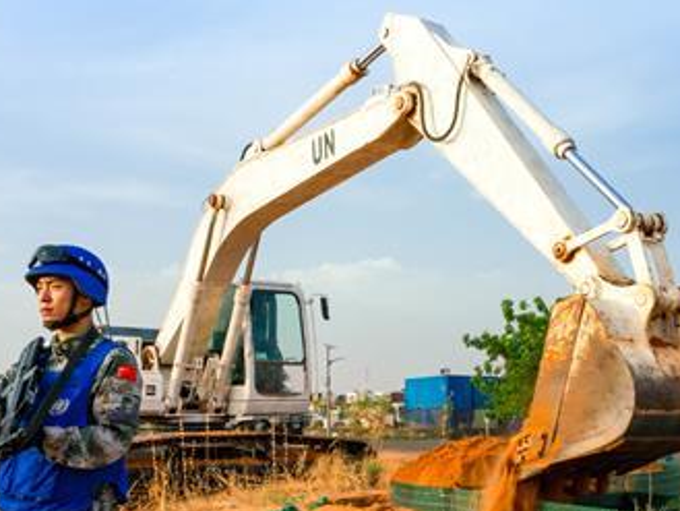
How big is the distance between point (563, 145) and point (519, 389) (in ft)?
65.5

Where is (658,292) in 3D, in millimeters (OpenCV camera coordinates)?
(2265, 268, 7283)

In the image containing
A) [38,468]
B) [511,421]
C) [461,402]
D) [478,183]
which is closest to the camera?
[38,468]

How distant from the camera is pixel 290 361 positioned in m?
14.0

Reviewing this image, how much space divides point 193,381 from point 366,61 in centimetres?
495

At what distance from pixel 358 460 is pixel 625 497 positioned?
5.72 metres

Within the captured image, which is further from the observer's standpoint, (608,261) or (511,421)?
(511,421)

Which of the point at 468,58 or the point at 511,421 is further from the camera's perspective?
the point at 511,421

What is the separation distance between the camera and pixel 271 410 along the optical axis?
13.5 m

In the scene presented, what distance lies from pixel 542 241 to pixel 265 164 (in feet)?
14.4

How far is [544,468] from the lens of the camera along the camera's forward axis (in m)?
7.40

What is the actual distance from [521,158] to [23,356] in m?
5.41

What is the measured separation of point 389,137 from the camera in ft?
32.2

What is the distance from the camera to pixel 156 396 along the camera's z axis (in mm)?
12882

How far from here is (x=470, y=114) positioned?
29.4 ft

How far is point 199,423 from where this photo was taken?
12993 mm

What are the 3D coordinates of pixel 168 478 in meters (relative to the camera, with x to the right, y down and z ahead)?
(-1.98, 2.61, 12.13)

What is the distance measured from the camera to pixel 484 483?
860 cm

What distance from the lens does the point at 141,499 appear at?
1196cm

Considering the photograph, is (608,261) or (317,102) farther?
(317,102)

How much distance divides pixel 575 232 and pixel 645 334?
1060 mm

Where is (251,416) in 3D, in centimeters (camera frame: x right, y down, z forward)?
(-112, 207, 1332)

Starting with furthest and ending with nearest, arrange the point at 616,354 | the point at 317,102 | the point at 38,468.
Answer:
the point at 317,102 → the point at 616,354 → the point at 38,468
